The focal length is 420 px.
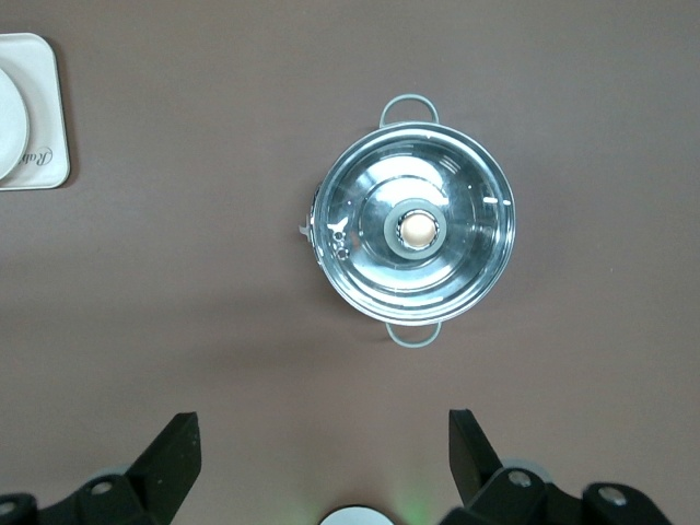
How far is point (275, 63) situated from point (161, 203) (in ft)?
0.889

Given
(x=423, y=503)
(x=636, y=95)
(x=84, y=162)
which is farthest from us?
(x=423, y=503)

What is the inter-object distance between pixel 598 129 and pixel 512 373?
387 millimetres

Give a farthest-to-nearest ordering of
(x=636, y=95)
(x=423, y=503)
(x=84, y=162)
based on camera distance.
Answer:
(x=423, y=503) → (x=84, y=162) → (x=636, y=95)

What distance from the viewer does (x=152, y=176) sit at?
2.104ft

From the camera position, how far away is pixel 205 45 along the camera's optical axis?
61.3 centimetres

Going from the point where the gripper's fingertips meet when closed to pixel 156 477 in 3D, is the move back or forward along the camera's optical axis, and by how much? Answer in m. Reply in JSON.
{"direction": "back", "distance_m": 0.047}

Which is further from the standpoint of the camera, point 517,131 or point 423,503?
point 423,503

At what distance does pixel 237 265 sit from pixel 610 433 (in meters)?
0.652

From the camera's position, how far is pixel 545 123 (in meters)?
0.612

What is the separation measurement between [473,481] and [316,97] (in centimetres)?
59.2

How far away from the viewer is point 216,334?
0.673m

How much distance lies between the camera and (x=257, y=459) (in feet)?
2.296

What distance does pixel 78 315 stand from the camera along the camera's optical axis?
67.5 cm

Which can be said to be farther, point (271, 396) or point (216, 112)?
point (271, 396)

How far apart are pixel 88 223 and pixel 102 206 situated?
37 millimetres

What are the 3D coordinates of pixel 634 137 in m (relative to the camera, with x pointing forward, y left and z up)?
(0.610, -0.411, 0.185)

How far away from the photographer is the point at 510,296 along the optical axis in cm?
64.8

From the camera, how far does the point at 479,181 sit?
1.738 feet

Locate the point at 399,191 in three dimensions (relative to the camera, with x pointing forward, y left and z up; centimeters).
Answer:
(59.8, -6.6, 10.2)

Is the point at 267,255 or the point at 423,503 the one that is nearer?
the point at 267,255

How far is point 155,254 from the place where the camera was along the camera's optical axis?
658 millimetres

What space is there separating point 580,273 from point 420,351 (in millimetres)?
270

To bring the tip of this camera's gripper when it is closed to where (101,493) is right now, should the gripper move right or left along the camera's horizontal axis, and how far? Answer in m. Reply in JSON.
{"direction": "left", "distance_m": 0.050}

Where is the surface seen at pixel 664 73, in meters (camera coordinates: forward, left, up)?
(0.597, -0.444, 0.271)

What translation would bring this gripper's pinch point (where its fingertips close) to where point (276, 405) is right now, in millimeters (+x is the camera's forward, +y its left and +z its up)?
(522, 113, -169)

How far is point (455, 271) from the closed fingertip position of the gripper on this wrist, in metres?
0.443
